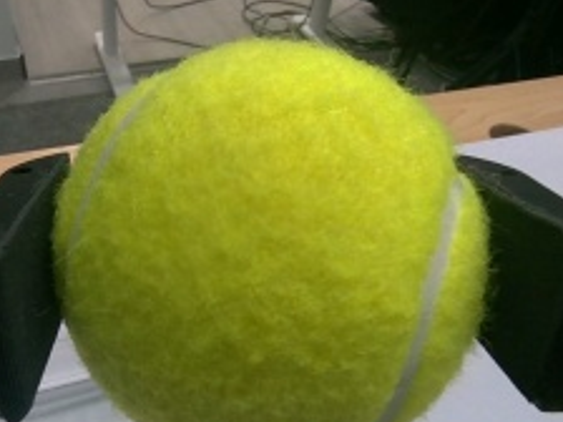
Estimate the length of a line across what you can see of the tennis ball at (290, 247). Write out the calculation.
Real size ≈ 6.7 cm
Endpoints: (79, 348), (456, 169)
Size in the image = sqrt((456 - 79)^2 + (348 - 169)^2) = 417 px
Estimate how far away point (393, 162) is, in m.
0.077
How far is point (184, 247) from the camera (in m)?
0.076
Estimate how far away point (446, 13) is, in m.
1.742
